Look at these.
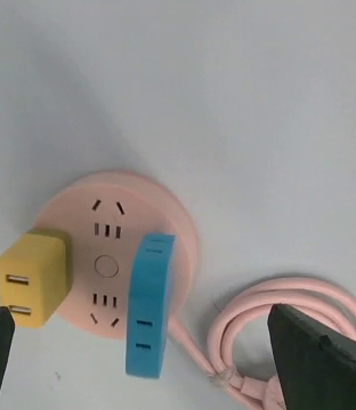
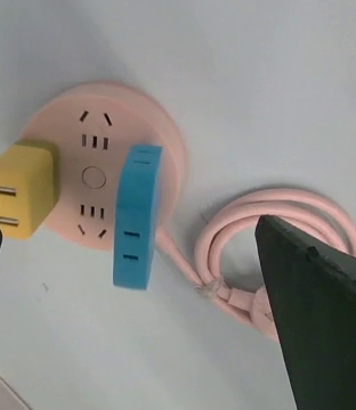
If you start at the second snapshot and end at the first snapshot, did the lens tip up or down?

Up.

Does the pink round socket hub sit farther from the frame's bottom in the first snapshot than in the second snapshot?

No.

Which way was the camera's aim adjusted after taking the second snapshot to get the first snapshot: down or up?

Up.

